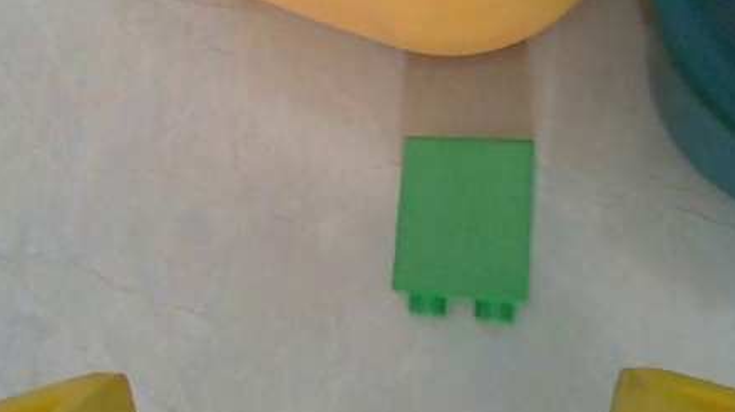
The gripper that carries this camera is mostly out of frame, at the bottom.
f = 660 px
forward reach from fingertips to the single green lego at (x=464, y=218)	6.5 cm
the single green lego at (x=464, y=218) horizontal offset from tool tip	2.3 cm to the right
